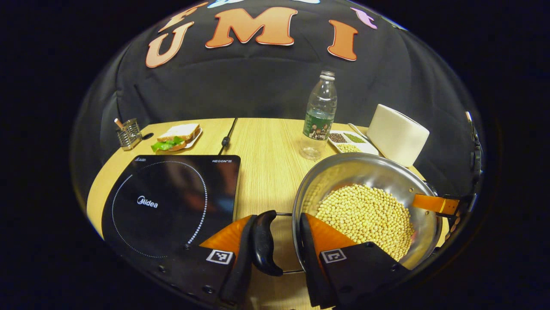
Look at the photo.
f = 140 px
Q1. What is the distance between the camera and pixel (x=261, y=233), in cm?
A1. 10.3

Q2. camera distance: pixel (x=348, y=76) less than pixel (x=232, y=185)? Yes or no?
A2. no

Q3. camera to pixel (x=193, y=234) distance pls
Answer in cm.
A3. 11.2

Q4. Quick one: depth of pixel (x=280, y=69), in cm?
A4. 44.0

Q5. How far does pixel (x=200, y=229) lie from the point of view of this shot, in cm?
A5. 11.9

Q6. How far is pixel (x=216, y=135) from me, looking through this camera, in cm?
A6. 40.3

